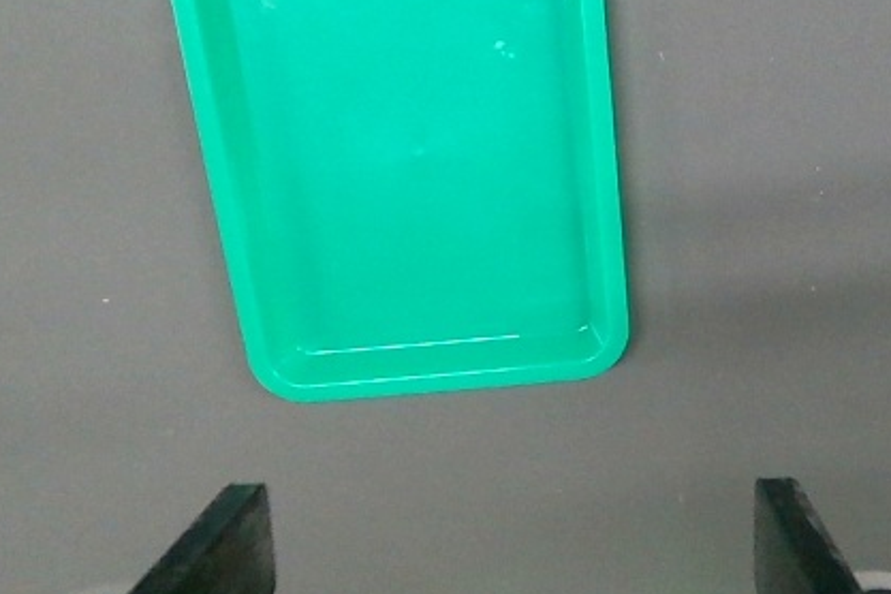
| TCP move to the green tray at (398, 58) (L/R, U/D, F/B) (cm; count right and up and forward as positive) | [-10.2, +13.6, +39.3] |
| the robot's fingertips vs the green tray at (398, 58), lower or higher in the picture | lower |
